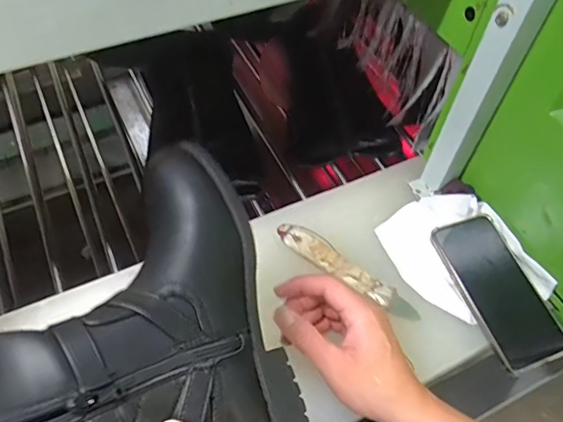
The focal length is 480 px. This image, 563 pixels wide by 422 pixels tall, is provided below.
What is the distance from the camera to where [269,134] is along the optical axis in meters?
0.721

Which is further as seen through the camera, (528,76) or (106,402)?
(528,76)

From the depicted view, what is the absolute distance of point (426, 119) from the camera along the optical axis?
655 mm

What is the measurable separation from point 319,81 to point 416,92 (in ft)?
0.504

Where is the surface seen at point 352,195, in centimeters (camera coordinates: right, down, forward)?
(8.9, -2.0, 60.1)

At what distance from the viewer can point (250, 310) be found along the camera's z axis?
32.7cm

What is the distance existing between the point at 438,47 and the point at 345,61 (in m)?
0.183

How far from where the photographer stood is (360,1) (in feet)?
2.218

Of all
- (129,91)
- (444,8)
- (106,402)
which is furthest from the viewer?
(129,91)

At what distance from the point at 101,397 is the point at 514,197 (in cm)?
44.6

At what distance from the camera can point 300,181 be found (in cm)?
71.2

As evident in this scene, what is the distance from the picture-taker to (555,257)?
0.496m

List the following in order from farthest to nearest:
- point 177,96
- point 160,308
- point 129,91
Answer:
point 129,91 > point 177,96 > point 160,308

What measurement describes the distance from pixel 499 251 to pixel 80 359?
45.7cm

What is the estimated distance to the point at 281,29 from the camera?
752 millimetres

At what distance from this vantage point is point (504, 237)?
0.536 metres

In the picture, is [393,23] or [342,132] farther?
[342,132]

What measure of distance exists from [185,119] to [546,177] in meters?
0.452

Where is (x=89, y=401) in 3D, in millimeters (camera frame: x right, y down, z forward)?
(-99, 98, 248)

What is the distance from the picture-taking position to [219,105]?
0.679m

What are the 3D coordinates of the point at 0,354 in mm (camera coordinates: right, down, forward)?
(-140, 72, 241)

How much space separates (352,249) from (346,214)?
0.153 feet

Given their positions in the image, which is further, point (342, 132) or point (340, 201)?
point (342, 132)
